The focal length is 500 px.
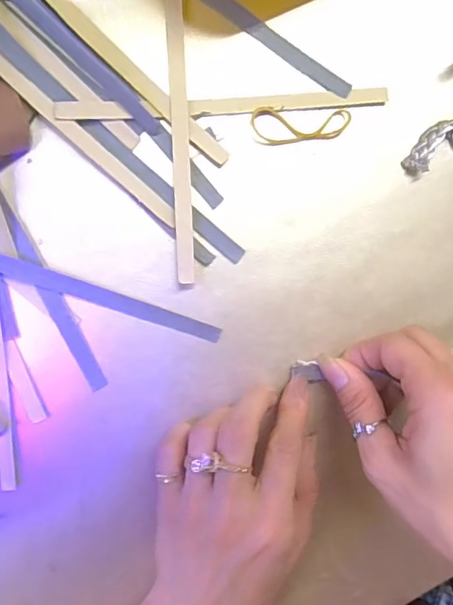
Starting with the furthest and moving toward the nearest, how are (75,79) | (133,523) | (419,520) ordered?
(133,523) → (75,79) → (419,520)

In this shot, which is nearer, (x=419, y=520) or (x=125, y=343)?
(x=419, y=520)

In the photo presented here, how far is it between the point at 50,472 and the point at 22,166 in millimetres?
161

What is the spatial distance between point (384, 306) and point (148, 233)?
0.452 ft

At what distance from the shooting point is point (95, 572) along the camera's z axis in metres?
0.280

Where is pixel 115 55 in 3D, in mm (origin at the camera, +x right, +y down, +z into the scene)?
(-56, -125, 258)

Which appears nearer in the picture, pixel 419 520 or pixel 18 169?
pixel 419 520

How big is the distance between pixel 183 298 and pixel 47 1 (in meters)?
0.158

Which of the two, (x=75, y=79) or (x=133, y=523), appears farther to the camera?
(x=133, y=523)

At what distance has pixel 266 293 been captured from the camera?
27.6 centimetres

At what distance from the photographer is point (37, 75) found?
248 millimetres

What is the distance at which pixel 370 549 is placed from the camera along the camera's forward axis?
292 millimetres

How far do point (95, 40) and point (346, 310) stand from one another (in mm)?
192

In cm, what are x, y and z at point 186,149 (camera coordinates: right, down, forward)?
(-2.1, -8.0, 26.3)

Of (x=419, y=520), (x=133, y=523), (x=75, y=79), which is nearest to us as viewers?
(x=419, y=520)

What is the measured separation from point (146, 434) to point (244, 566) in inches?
3.39

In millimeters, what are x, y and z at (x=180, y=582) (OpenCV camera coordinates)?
(-23, 139, 249)

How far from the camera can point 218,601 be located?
9.38 inches

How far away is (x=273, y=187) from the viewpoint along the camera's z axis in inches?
10.80

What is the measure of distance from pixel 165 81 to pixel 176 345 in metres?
0.139

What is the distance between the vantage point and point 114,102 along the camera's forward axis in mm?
258

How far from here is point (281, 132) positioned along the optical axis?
26.9 centimetres

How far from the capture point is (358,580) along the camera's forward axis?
0.293 metres
